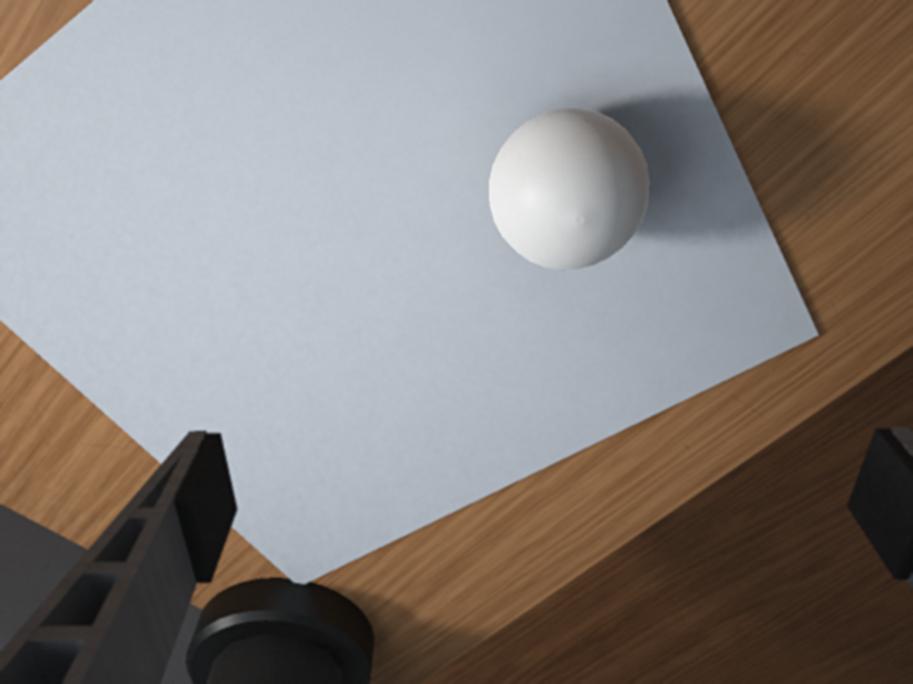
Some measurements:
Question: From the wrist camera view, how far is the ball from the fingertips?
Answer: approx. 10.1 cm

Question: Give the straight-line distance between point <602, 325> and the tool tip.
Answer: approx. 16.1 cm

Question: If I wanted my jaws lined up with point <671, 220>, how far would I slide sideways?
Answer: right by 6.1 cm

Question: Gripper needs to go left or right to reach point <224, 413>?
Answer: left

